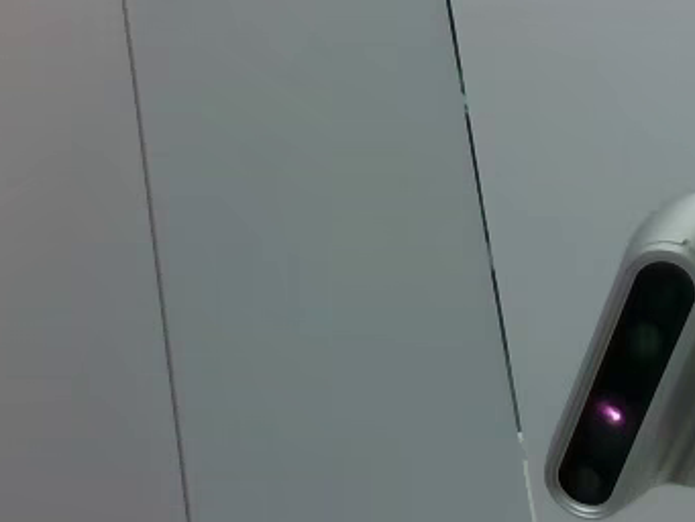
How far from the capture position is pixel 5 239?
21.62 inches

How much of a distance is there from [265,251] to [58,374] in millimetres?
185

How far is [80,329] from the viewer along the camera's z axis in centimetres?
57.7

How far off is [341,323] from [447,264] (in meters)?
0.148

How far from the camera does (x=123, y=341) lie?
1.967ft

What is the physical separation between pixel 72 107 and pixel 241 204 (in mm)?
133

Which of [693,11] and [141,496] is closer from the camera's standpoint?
[141,496]

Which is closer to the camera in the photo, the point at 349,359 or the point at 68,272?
the point at 68,272

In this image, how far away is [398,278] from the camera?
2.725ft

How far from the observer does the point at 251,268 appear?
0.701 meters

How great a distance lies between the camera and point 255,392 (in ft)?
2.240

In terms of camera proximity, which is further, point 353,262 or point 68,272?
point 353,262

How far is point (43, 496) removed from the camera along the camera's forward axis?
53.9cm

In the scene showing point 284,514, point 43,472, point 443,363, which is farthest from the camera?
point 443,363

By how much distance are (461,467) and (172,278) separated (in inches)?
11.80

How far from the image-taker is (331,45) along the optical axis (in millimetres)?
813

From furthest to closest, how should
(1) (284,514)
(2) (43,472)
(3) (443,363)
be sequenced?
(3) (443,363) → (1) (284,514) → (2) (43,472)

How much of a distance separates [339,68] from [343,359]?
0.641ft

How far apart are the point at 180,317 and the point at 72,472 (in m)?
0.116

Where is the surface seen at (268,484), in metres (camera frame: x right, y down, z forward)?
(-0.043, 0.122, 0.675)

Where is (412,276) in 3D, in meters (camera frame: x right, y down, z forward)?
(0.044, 0.010, 0.845)

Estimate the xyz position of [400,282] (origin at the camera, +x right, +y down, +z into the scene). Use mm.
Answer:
(35, 14, 829)

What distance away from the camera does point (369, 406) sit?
2.534 feet
